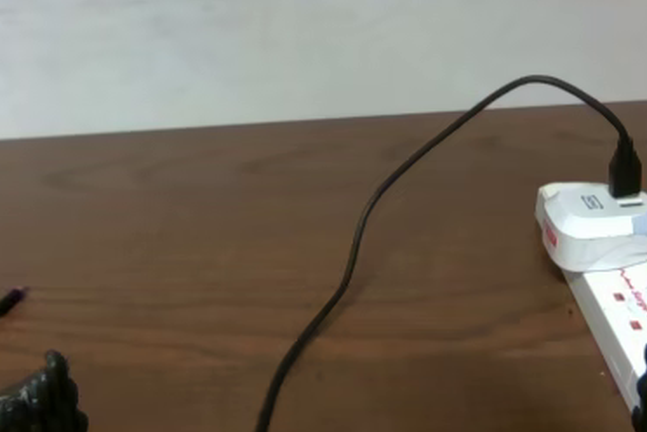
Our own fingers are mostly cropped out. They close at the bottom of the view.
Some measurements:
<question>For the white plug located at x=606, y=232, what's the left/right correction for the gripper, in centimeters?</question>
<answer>Right 14.4 cm</answer>
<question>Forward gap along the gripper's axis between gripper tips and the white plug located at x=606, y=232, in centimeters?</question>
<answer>Roughly 21.1 cm</answer>
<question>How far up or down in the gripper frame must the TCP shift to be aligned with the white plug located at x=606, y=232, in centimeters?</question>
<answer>Down 7.4 cm</answer>
